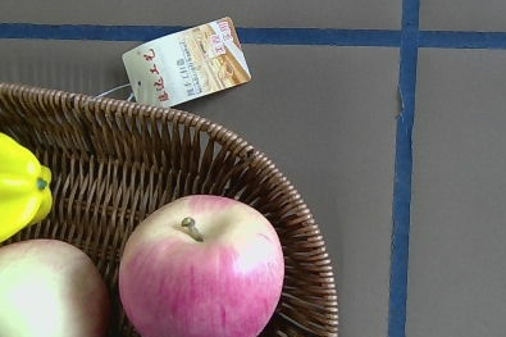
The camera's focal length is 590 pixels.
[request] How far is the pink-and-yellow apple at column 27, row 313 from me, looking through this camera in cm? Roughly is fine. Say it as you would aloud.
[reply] Thirty centimetres
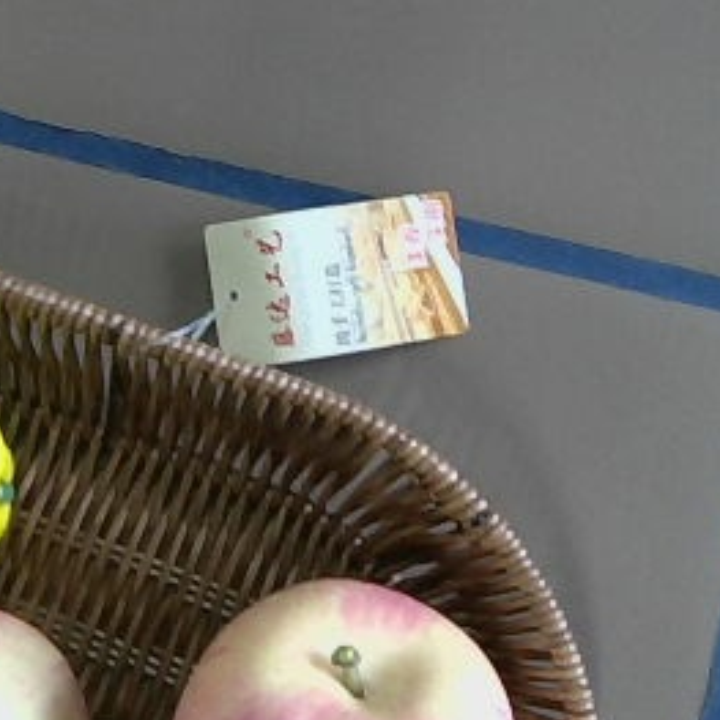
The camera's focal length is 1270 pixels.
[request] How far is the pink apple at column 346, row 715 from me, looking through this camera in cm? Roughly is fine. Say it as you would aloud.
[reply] Twenty-nine centimetres
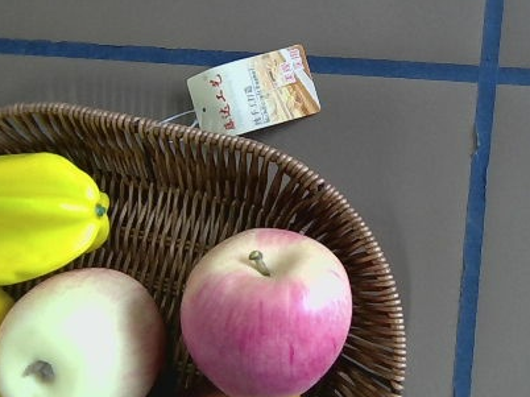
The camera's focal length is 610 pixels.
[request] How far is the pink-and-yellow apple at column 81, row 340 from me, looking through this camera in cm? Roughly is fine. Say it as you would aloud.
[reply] Twenty-nine centimetres
